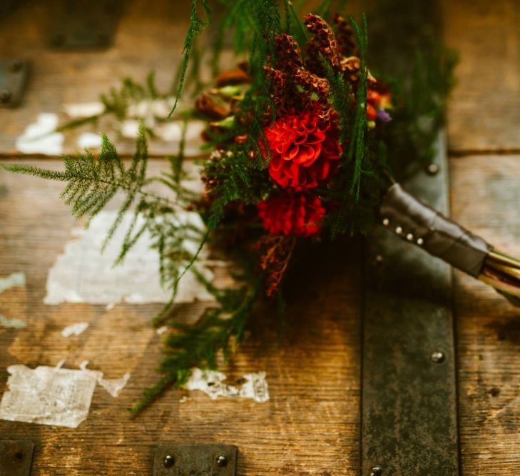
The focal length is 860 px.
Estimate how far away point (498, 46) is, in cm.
99.5
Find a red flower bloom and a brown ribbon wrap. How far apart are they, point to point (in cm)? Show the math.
Red flower bloom: pixel (302, 150), depth ≈ 73.9 cm
Brown ribbon wrap: pixel (432, 230), depth ≈ 80.7 cm
Difference across the image ≈ 14.3 cm
Depth difference = 80.7 - 73.9 = 6.8 cm
Total distance = √(difference across the image² + depth difference²) = √(14.3² + 6.8²) = 15.8 cm
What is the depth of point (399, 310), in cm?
83.6
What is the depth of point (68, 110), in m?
0.99
